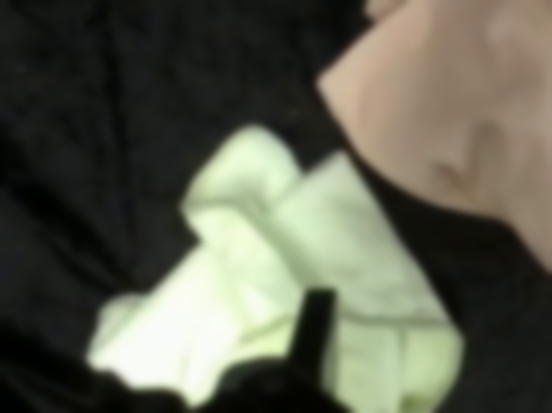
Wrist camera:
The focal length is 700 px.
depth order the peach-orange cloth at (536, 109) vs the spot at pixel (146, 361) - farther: the spot at pixel (146, 361)
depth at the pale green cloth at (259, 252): 31.1 cm
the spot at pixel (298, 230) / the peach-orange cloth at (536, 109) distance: 11.7 cm
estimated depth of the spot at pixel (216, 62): 34.7 cm
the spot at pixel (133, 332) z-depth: 34.5 cm
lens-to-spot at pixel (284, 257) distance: 30.6 cm
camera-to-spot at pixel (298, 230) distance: 31.7 cm
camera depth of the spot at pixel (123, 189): 36.6 cm
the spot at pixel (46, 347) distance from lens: 38.9 cm
